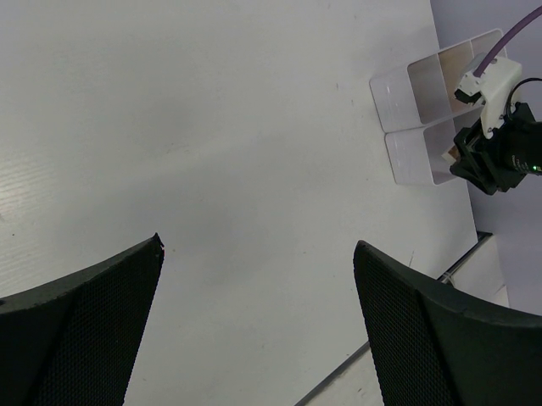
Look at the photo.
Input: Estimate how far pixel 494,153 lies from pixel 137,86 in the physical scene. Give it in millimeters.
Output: About 401 millimeters.
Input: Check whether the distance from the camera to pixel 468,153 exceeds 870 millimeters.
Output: No.
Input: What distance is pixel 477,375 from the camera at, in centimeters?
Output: About 6.1 centimeters.
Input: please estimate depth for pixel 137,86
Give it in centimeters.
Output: About 34.6 centimeters.
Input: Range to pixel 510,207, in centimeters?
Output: About 68.9 centimeters.
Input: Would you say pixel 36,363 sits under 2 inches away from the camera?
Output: No.
